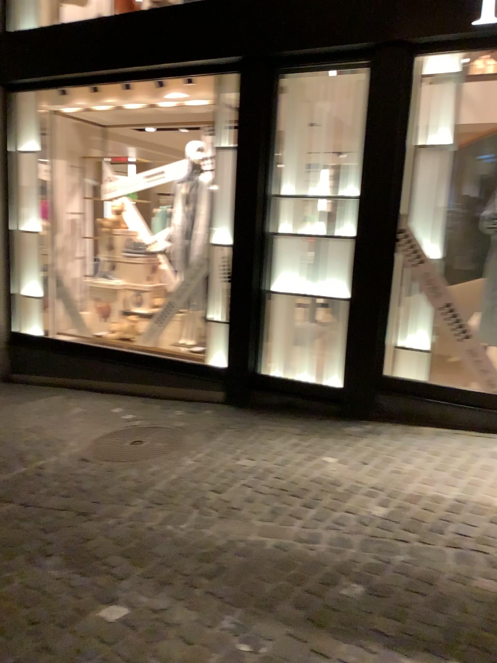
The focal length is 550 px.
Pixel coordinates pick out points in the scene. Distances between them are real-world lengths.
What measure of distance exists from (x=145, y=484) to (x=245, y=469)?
0.61 m

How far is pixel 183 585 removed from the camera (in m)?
2.21

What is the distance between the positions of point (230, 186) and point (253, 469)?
7.29 ft

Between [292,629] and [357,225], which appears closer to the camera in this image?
[292,629]

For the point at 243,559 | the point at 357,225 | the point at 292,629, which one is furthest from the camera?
the point at 357,225

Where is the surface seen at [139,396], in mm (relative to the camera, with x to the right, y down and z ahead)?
(-964, 644, 4934)

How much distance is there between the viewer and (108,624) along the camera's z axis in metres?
1.98

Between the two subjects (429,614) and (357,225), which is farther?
(357,225)

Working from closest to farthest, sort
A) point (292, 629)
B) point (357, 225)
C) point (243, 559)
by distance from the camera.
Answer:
point (292, 629) → point (243, 559) → point (357, 225)

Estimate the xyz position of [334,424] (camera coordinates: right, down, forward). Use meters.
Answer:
(0.63, 0.74, 4.05)

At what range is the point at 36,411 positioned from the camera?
4.65 m

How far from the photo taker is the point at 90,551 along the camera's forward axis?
8.13 ft

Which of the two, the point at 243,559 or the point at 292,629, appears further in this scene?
the point at 243,559

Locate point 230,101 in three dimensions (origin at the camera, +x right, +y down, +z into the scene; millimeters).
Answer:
(-133, -1735, 4289)

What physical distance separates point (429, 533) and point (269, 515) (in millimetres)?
777

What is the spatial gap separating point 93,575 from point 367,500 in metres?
1.43

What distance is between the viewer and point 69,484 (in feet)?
10.7

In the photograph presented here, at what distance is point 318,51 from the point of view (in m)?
3.86

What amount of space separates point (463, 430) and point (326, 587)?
206cm

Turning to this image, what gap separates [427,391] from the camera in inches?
159

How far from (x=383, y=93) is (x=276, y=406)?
245cm

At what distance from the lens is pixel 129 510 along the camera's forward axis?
2.90 meters

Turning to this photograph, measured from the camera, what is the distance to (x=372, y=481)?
3117 millimetres
